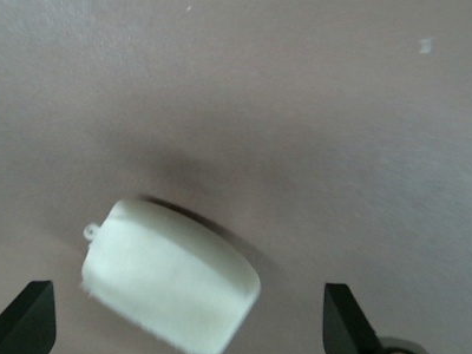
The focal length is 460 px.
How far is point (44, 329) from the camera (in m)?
0.143
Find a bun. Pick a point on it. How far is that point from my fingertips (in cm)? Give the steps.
Where the fingertips would meet: pixel (188, 310), depth ≈ 16.4 cm
Bun: pixel (172, 280), depth ≈ 16.4 cm
Ahead = object depth - fingertip depth = 16.4 - 16.4 = 0.0 cm
Right of the fingertips ≈ -0.6 cm
Down from the fingertips ≈ -1.1 cm
Distance = sqrt(ahead^2 + right^2 + down^2) = sqrt(0.0^2 + (-0.6)^2 + (-1.1)^2) = 1.3 cm
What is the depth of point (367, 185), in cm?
20.5
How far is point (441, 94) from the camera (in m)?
0.202
